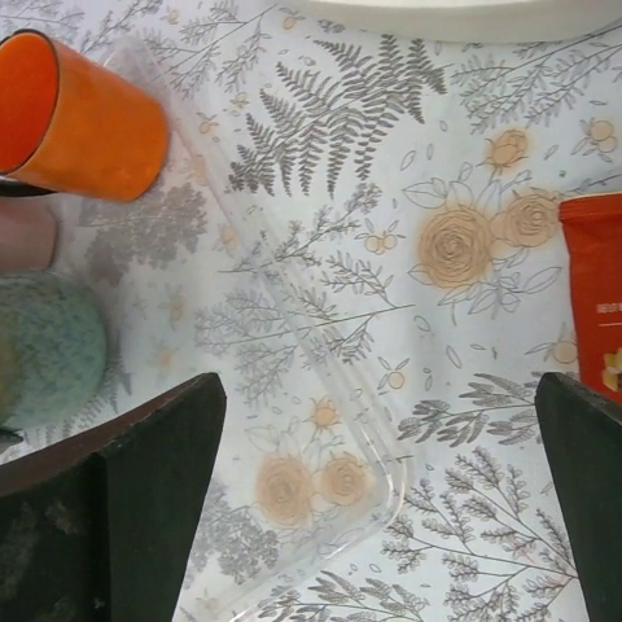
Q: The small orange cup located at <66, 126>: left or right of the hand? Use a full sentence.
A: In this image, the small orange cup located at <66, 126> sits on the gripper's left.
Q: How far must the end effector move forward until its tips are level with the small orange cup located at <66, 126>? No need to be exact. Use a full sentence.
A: The fingertips would draw level with the small orange cup located at <66, 126> after a forward move of 8 in.
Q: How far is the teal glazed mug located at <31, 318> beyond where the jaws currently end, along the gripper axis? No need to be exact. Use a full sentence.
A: The fingertips would draw level with the teal glazed mug located at <31, 318> after a forward move of 5 in.
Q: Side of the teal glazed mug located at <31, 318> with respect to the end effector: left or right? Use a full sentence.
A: To grasp the teal glazed mug located at <31, 318>, the jaws have to slide left.
